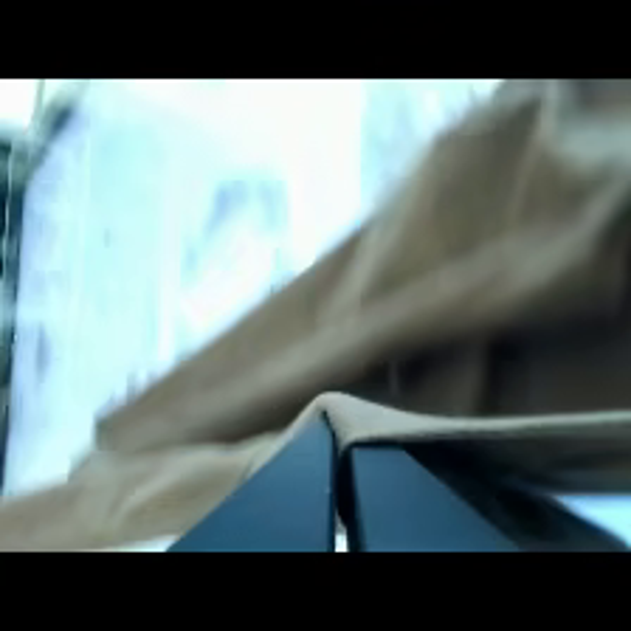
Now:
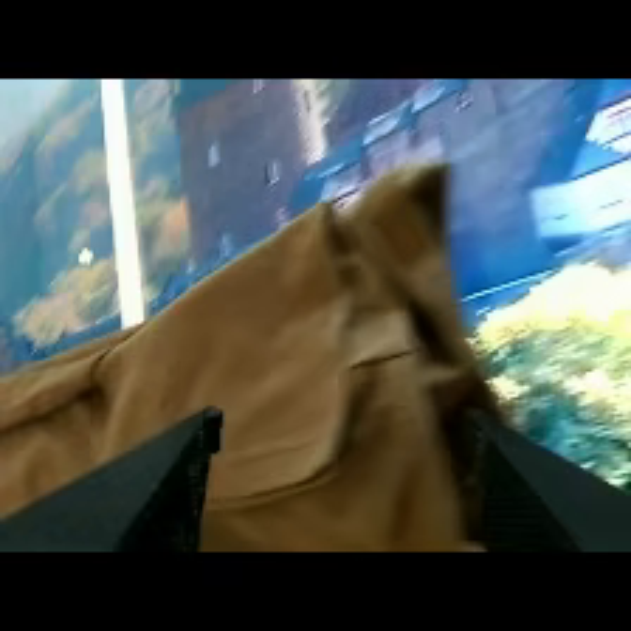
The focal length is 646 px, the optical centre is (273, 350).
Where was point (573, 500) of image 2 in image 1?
on the gripper
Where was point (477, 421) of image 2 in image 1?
on the gripper
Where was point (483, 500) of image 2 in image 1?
on the gripper
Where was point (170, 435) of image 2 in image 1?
on the gripper
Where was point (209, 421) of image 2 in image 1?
on the gripper
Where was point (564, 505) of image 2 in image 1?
on the gripper
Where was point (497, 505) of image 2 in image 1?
on the gripper
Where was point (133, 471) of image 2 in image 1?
on the gripper
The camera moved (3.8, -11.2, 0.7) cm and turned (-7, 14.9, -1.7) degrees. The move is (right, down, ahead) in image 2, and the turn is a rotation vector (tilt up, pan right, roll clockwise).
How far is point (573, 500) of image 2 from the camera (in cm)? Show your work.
Same point in image 1: it moves with the camera, so can't triangulate
Depth by eye ≈ 11.4 cm
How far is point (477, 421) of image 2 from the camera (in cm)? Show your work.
Same point in image 1: it moves with the camera, so can't triangulate
Depth by eye ≈ 15.7 cm
